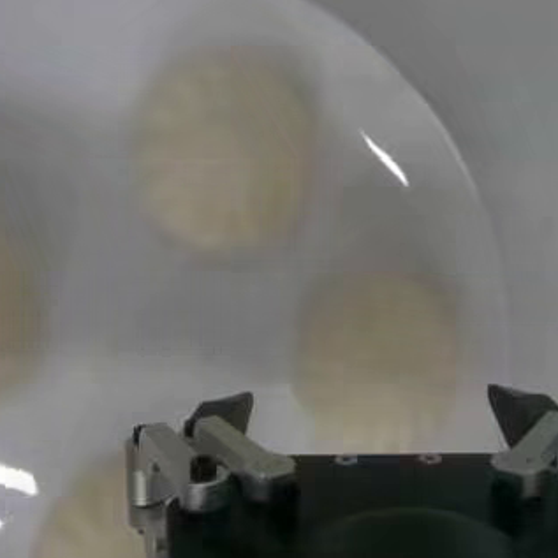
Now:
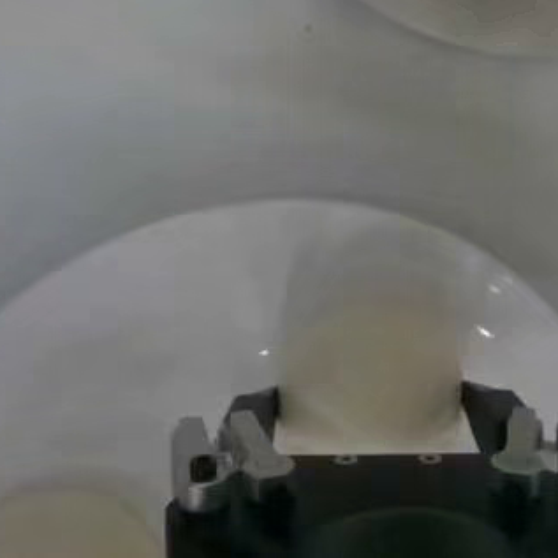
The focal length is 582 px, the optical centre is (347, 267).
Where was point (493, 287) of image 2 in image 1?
[345, 55]
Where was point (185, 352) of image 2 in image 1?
[47, 102]
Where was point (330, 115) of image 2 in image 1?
out of view
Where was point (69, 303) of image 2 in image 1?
out of view
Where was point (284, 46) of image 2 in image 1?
out of view
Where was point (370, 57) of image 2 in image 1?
out of view
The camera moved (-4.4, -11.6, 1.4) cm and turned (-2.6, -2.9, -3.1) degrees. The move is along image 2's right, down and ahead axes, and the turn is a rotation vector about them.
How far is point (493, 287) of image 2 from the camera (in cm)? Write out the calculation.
Match in image 1: (345, 55)
Lens distortion: small
With the camera's turn undone = (345, 55) rotated by (2.6, 2.9, 3.1) degrees = (387, 25)
Parallax in y = 25 - 287 = -262 px
Pixels from centre = 25 - 267 = -242 px
Depth = (focal length × move down - pixels from centre × move ahead) / parallax = (582 × (-11.6) - (-242) × 1.4) / (-262) = (-6751.2 - (-338.8)) / (-262) = -6412.4 / (-262) = 24.5 cm
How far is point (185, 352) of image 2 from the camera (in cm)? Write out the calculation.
Match in image 1: (47, 102)
Lens distortion: small
With the camera's turn undone = (47, 102) rotated by (2.6, 2.9, 3.1) degrees = (89, 62)
Parallax in y = 62 - 352 = -290 px
Pixels from centre = 62 - 267 = -205 px
Depth = (focal length × move down - pixels from centre × move ahead) / parallax = (582 × (-11.6) - (-205) × 1.4) / (-290) = (-6751.2 - (-287)) / (-290) = -6464.2 / (-290) = 22.3 cm
